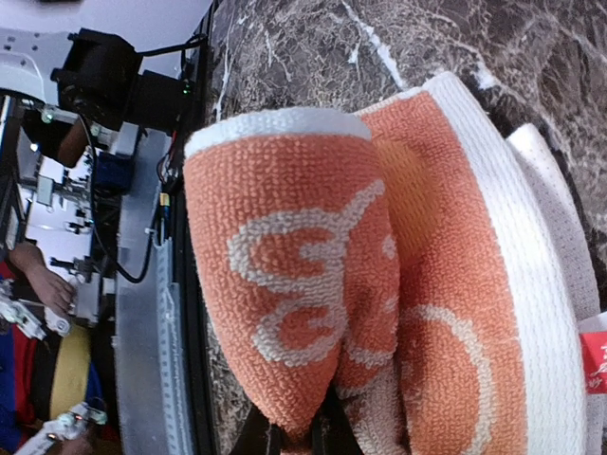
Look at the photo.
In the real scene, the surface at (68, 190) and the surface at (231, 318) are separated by 3626 mm, point to point.
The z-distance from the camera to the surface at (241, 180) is 65 mm.
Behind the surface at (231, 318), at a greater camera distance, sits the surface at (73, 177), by 2786 mm.
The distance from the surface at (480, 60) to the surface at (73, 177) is 3687 mm.
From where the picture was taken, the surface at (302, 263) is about 66 mm away.
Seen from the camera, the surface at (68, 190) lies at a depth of 2808 mm.
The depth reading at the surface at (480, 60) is 88 mm.
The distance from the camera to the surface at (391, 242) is 79 mm.
